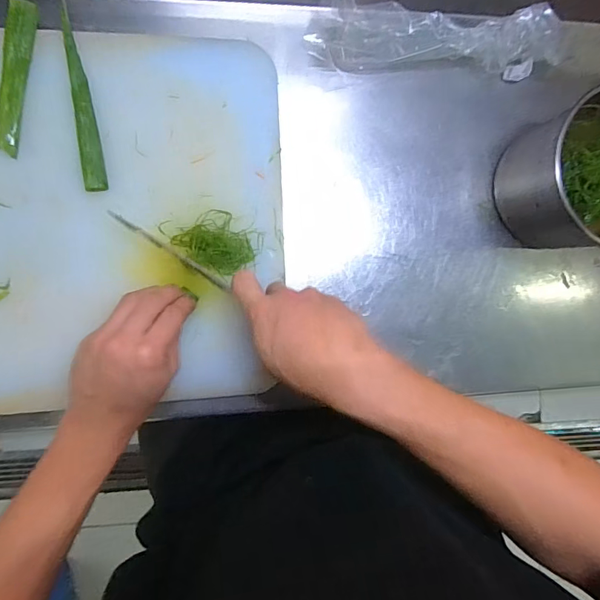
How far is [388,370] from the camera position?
0.998 feet

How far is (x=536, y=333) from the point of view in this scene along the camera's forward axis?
0.530 metres

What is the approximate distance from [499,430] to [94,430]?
0.286 meters

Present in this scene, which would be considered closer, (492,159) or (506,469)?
(506,469)

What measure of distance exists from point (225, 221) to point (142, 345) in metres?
0.147

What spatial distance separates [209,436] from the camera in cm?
49.2

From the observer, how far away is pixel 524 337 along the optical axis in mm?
527

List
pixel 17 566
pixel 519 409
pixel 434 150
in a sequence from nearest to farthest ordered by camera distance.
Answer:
1. pixel 17 566
2. pixel 434 150
3. pixel 519 409

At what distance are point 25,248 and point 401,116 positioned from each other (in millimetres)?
401

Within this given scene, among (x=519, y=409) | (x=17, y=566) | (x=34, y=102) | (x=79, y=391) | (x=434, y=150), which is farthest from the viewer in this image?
(x=519, y=409)

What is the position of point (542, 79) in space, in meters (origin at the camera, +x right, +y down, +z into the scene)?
(0.269, -0.247, 0.491)

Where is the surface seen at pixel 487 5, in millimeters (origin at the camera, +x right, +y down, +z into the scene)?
(205, -325, 477)

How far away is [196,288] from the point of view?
0.404 m

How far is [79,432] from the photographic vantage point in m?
0.312

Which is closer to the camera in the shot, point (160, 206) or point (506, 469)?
point (506, 469)

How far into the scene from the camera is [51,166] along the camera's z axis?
0.375 metres

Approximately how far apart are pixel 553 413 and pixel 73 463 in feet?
5.035

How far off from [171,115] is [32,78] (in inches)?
4.75

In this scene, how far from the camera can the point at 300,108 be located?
451 mm

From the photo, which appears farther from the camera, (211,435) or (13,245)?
(211,435)

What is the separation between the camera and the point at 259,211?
1.360 feet

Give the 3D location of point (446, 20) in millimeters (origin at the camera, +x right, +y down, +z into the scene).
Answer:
(150, -287, 443)

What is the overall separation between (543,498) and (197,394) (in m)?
0.288
